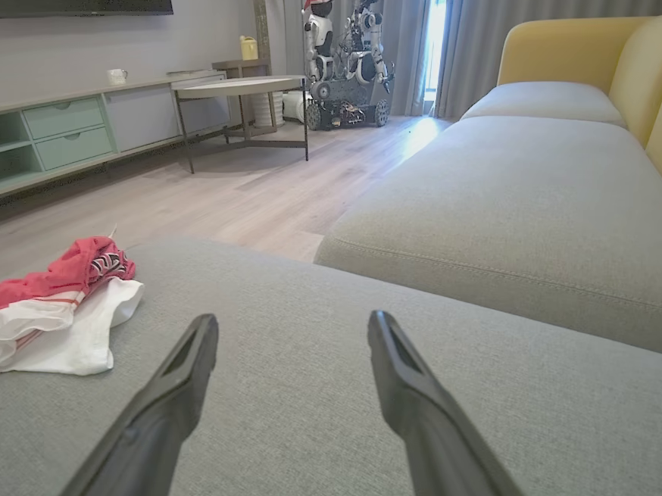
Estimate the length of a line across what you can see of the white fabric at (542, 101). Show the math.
True size ≈ 53.6 cm
Edge pixels: (482, 99), (613, 105)
Size in the image = sqrt((613 - 482)^2 + (105 - 99)^2) = 131 px
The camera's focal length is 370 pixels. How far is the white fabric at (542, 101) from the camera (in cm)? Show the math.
Distance = focal length * true size / size in the image = 370 * 53.6 / 131 = 151.4 cm
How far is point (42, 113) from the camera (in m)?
1.796
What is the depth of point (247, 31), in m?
3.184
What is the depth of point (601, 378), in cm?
27.9
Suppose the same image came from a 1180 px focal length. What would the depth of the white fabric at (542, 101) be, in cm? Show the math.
Distance = focal length * true size / size in the image = 1180 * 53.6 / 131 = 482.8 cm
